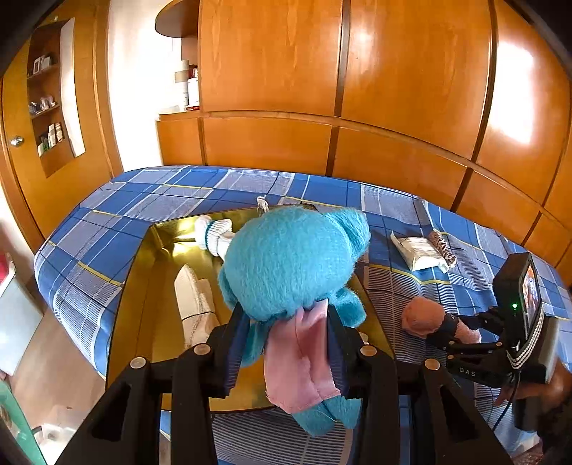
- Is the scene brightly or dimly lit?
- brightly lit
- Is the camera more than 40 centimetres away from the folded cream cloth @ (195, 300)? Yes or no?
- no
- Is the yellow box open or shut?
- open
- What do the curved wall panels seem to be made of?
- They seem to be made of glossy, varnished wood.
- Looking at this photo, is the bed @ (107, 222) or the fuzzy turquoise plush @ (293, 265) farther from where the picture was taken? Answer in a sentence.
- Depth comparison of the bed @ (107, 222) and the fuzzy turquoise plush @ (293, 265): the farther is the bed.
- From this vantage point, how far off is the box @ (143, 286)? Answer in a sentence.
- The camera is separated from the box @ (143, 286) by 25.6 centimetres.
